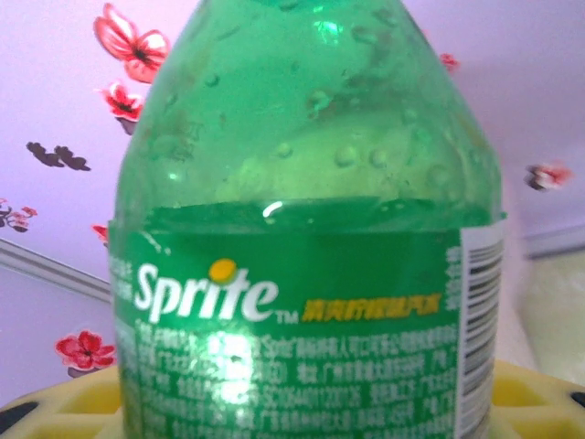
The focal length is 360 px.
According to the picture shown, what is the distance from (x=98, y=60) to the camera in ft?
0.998

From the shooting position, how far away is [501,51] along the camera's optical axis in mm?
259

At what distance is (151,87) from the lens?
0.293 meters

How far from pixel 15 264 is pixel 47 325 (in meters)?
0.124

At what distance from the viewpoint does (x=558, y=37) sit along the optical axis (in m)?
0.246

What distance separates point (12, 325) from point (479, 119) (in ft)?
2.495

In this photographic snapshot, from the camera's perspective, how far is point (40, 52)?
304 mm

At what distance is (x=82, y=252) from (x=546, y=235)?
700mm

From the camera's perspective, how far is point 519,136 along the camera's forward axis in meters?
0.315

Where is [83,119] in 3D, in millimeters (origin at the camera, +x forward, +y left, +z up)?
(362, 217, 103)

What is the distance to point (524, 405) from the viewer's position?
0.200 feet

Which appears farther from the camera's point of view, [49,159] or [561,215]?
[49,159]

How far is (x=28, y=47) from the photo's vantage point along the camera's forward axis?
30.0 cm

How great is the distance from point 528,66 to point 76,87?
15.20 inches

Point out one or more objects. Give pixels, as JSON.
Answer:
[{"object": "green Sprite bottle", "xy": [311, 229]}]

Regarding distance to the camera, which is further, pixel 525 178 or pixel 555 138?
pixel 525 178

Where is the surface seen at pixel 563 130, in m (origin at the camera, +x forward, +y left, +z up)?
(0.305, -0.232, 0.078)

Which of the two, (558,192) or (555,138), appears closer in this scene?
(555,138)
